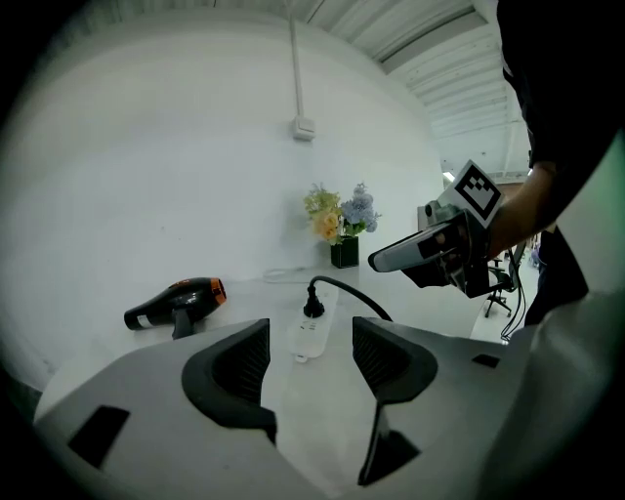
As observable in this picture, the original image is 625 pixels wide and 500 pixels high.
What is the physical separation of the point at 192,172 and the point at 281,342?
57.5 cm

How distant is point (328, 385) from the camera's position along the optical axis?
143mm

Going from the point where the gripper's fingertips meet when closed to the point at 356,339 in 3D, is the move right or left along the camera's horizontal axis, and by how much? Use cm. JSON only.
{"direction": "right", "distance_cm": 2.0}

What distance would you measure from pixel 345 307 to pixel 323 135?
734 mm

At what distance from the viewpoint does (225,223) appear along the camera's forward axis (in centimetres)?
46.3

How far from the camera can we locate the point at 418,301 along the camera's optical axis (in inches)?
11.82

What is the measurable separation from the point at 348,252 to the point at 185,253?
594 millimetres

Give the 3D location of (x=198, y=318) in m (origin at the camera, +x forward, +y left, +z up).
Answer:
(0.239, 0.233, -0.142)

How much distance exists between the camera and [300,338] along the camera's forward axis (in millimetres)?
188

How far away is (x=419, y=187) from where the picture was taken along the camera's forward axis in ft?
3.58

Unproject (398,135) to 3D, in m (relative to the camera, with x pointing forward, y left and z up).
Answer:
(0.910, -0.682, 0.912)

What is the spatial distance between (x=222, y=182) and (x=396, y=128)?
1315mm

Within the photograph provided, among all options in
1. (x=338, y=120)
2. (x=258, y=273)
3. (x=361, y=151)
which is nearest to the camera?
(x=258, y=273)

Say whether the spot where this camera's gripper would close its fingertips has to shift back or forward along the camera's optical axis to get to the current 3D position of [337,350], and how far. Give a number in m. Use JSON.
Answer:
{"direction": "forward", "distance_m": 0.090}

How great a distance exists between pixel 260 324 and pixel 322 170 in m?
0.68

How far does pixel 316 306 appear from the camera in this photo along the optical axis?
0.783 ft

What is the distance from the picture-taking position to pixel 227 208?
0.46 metres

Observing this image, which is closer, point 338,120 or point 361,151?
point 338,120

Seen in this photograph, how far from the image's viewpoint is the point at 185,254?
0.41 meters

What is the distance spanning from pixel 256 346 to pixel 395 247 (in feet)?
0.57

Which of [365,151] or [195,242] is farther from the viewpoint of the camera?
[365,151]

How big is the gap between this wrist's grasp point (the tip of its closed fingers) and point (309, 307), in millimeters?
137

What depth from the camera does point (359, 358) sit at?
7.8 cm

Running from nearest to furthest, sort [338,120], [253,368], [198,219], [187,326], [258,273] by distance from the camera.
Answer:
[253,368] < [187,326] < [198,219] < [258,273] < [338,120]

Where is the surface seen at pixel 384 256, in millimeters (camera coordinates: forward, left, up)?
(176, -89, -9)

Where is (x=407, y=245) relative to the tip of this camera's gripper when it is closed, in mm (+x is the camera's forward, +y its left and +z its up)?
(48, -103, 57)

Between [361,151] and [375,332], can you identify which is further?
[361,151]
